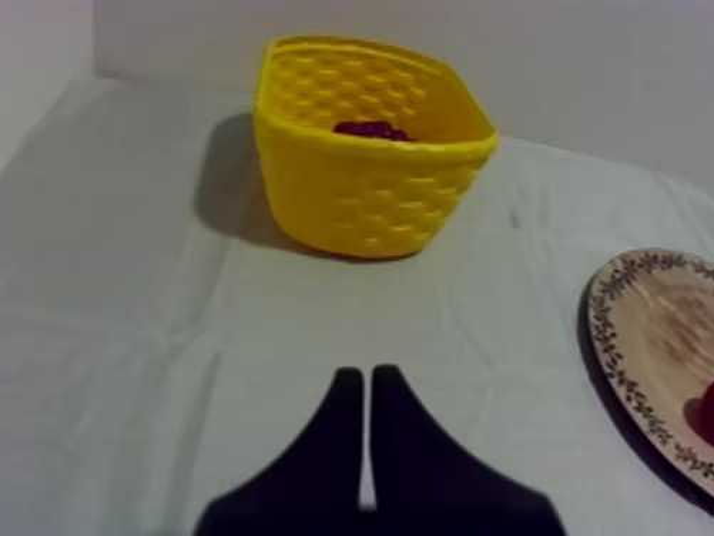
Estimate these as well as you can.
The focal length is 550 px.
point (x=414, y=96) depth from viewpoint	56.5 centimetres
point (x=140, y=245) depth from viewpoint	41.7 centimetres
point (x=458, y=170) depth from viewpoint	39.9 centimetres
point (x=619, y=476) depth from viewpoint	32.2 centimetres
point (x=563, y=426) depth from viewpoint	35.0 centimetres
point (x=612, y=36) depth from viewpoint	60.2 centimetres
